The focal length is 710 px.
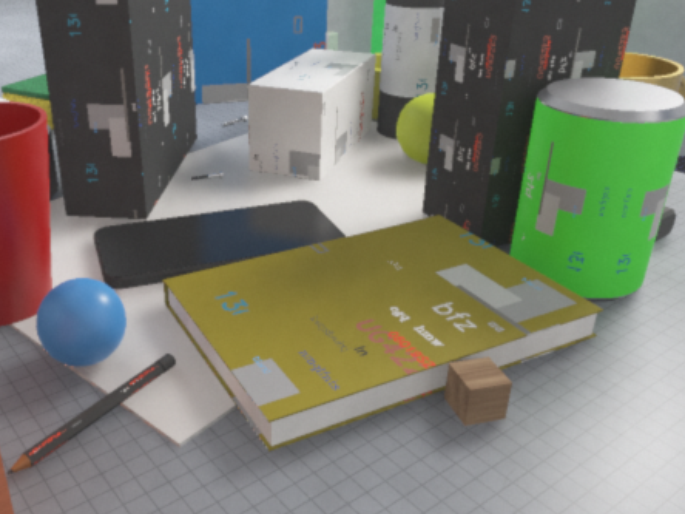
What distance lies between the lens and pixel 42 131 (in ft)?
1.111

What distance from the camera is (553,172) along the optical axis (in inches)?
15.67

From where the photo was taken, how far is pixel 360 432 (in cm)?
31.3

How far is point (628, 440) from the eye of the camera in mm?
322

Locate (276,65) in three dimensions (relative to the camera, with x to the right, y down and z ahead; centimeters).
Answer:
(-7.1, -20.5, 75.7)

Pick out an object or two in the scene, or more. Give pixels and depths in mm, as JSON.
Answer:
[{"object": "cube", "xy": [477, 391], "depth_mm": 315}, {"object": "box", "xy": [505, 68], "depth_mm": 414}]

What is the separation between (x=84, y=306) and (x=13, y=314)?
0.244ft

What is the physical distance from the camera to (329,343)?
0.339 metres

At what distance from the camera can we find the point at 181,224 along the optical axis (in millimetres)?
464

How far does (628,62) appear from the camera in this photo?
0.578 meters

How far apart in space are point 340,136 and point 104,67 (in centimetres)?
21.6

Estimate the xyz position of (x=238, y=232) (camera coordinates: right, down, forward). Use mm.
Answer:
(-68, -16, 458)

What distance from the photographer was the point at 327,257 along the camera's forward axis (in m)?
0.416
